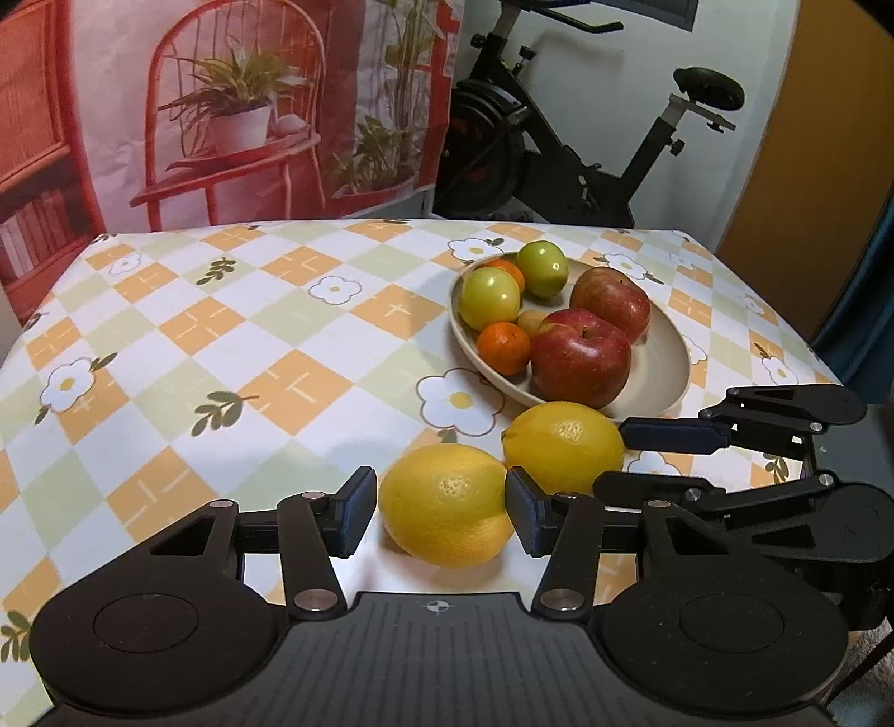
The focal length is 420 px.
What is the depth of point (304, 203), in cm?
89.7
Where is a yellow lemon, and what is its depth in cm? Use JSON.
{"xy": [442, 508], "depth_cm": 16.0}
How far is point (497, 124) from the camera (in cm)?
111.9
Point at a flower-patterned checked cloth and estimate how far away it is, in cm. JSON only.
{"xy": [250, 364], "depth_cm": 26.6}
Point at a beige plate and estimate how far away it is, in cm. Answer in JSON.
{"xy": [659, 369], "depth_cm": 30.3}
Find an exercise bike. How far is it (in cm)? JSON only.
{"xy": [485, 168], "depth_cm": 124.6}
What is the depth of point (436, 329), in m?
0.314
